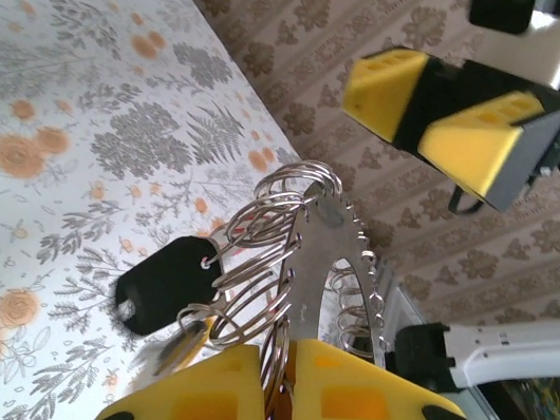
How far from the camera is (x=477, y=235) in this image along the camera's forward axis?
77.3cm

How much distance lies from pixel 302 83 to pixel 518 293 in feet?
1.877

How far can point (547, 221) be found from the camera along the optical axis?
0.717 m

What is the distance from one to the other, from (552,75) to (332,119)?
0.584m

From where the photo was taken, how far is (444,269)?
0.824 m

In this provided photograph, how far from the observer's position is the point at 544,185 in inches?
27.44

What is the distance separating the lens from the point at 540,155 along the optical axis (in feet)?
0.663

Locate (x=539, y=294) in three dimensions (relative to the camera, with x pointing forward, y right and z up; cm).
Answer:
(77.1, 48.2, -15.8)

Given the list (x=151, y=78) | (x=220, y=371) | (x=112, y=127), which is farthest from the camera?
(x=151, y=78)

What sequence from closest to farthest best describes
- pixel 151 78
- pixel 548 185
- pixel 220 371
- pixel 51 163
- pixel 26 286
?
pixel 220 371
pixel 26 286
pixel 51 163
pixel 151 78
pixel 548 185

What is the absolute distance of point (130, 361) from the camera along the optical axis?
1.205ft

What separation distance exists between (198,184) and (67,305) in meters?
0.239

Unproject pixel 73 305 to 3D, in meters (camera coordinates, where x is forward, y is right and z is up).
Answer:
(0.351, -0.180, -0.083)

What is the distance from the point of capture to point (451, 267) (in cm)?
81.5

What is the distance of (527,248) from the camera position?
0.747 meters

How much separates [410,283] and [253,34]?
59.3 cm

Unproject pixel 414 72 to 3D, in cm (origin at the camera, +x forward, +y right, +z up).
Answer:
(24.7, 8.0, 8.2)

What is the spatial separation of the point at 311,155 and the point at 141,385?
1.891ft

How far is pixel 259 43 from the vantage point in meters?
0.794

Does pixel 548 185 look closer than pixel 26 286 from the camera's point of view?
No

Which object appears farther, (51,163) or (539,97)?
(51,163)

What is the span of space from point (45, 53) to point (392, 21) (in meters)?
0.528

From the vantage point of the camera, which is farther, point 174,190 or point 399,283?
point 399,283
